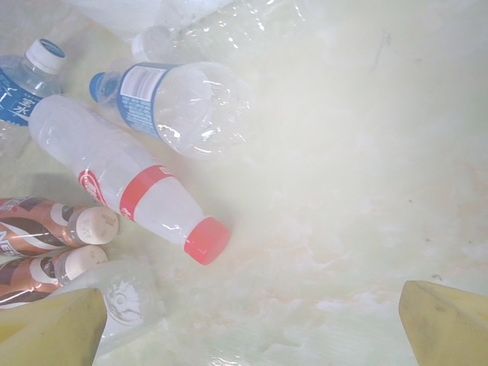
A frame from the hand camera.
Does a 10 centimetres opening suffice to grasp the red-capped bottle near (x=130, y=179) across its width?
Yes.
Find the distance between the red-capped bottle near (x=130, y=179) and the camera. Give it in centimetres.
21.0
